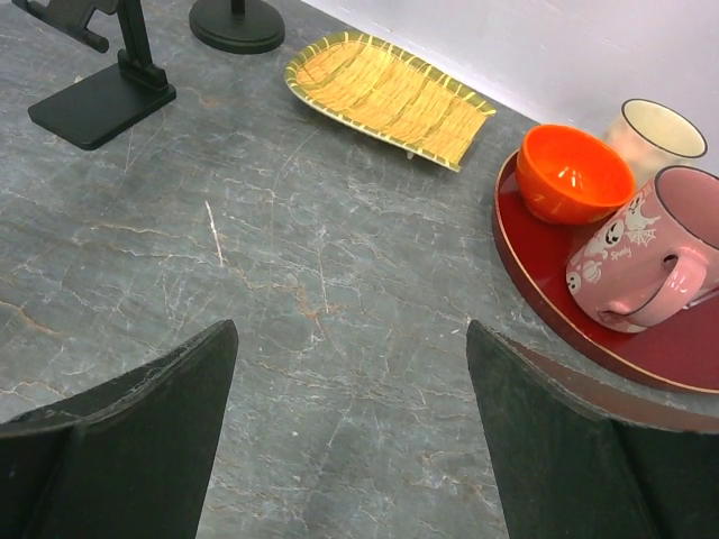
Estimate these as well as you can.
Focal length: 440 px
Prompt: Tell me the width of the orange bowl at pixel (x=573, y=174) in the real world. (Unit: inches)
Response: 4.5

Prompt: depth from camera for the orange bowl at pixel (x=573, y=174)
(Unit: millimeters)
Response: 442

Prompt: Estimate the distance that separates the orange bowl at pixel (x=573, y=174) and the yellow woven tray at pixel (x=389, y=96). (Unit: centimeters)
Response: 21.7

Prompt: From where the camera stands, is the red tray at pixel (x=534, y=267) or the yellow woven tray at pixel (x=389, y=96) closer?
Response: red tray

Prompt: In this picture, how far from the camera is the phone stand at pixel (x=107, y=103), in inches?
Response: 15.9

